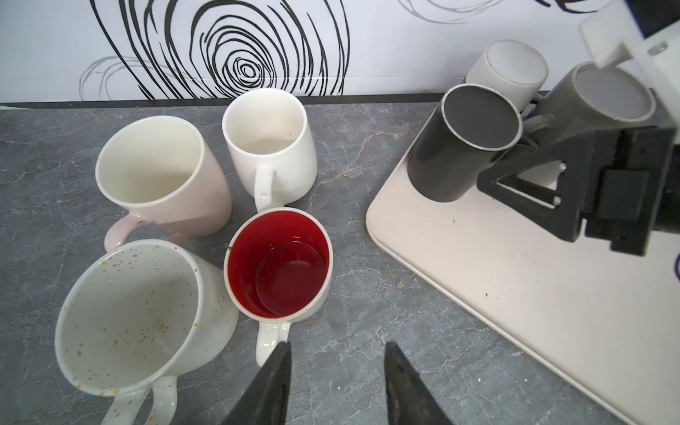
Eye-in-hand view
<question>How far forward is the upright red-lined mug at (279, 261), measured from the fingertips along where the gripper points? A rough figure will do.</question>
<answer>6 inches</answer>
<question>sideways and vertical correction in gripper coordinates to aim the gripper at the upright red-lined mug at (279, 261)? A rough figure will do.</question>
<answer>left 2 inches; down 3 inches</answer>
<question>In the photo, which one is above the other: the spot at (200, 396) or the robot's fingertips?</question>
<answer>the robot's fingertips</answer>
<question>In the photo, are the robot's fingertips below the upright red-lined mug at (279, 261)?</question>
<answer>yes</answer>
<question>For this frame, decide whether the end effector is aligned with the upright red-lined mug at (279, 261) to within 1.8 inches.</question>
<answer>no</answer>
